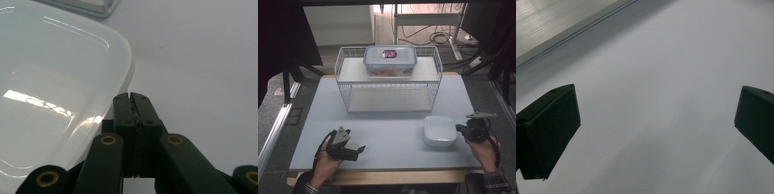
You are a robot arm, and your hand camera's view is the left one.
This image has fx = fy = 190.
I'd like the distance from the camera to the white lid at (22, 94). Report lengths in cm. About 17.7 centimetres.
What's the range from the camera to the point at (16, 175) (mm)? Approximately 143 millimetres.
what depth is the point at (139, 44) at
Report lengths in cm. About 20.2 centimetres.
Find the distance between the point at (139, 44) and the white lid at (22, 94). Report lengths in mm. Straight line: 127 millimetres.
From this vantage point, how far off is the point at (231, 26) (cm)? Its depth is about 21.5 centimetres.
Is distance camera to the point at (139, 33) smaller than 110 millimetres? no
